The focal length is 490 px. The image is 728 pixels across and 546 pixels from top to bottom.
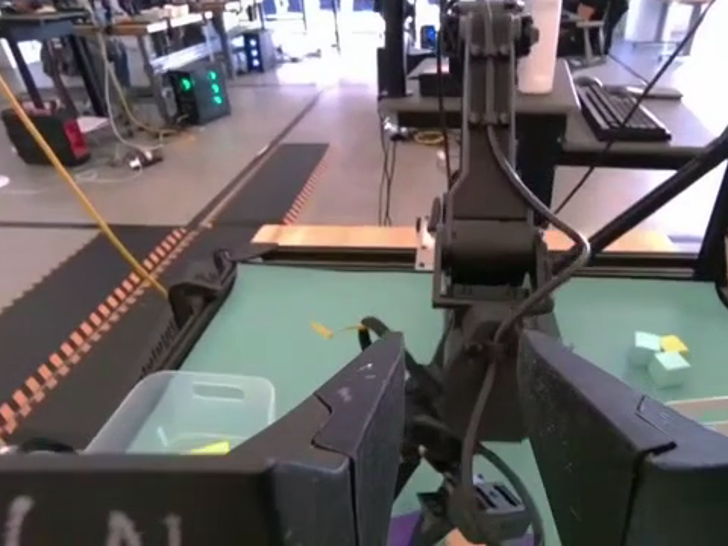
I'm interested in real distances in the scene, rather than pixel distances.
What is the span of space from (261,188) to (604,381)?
3292mm

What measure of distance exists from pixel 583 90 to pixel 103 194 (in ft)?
9.975

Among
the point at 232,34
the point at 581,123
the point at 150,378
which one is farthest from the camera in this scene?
the point at 232,34

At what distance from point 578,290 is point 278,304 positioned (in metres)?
0.434

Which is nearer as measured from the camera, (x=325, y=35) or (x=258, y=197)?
(x=258, y=197)

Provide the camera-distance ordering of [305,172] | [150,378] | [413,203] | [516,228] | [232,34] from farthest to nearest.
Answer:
[232,34]
[305,172]
[413,203]
[150,378]
[516,228]

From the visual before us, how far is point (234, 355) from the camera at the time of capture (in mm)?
639

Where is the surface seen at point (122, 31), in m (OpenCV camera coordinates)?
(-1.832, -1.847, 3.957)

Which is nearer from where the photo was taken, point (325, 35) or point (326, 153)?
point (326, 153)

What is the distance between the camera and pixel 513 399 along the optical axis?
10.76 inches

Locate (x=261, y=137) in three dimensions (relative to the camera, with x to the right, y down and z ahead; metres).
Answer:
(-0.813, -1.095, 4.086)

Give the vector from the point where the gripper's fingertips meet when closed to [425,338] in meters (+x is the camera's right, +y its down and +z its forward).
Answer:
(0.059, 0.065, 0.524)

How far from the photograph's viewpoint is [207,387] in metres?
0.513

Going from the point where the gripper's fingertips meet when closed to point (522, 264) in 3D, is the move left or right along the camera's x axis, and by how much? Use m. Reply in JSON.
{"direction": "right", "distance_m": 0.085}

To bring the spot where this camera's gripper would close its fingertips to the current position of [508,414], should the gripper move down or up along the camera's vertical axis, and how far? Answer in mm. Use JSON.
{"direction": "down", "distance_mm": 62}

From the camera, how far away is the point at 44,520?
4.0cm

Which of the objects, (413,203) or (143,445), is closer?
(143,445)

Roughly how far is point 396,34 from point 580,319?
0.799m

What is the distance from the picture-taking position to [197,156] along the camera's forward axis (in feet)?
12.479

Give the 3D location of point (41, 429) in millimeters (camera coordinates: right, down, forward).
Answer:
(-1029, 506, 1681)

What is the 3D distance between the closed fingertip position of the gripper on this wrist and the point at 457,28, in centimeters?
37.6

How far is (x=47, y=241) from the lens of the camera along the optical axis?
280.7 cm

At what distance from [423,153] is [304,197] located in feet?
3.445

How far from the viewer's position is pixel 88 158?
12.739 ft

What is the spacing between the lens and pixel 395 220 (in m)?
2.769

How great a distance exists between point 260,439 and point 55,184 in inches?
158.73

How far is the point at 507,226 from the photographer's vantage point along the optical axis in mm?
327
